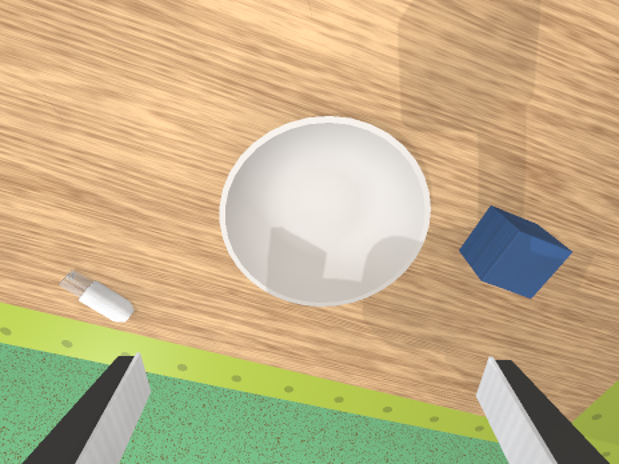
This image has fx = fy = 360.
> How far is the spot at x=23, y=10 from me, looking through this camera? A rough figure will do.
0.17 meters.
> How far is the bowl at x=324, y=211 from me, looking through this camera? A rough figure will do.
0.22 meters.
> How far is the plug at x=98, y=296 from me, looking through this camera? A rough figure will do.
0.23 meters.
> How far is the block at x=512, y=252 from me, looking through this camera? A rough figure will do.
0.20 meters.
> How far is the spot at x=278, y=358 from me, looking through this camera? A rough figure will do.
0.28 meters.
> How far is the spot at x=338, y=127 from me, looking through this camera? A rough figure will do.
0.17 meters.
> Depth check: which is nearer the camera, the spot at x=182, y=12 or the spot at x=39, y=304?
The spot at x=182, y=12.
